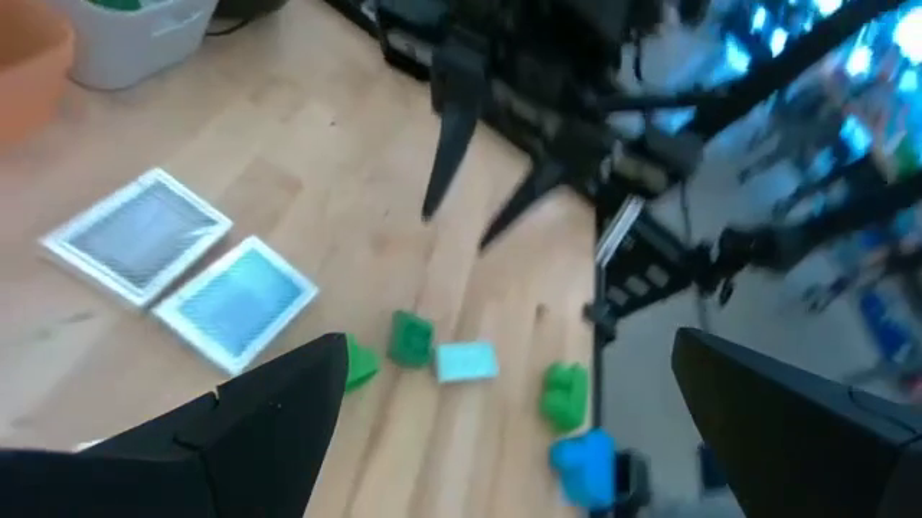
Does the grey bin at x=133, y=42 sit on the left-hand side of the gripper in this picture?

yes

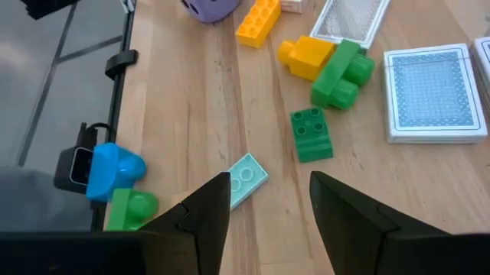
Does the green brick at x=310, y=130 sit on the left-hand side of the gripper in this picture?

no

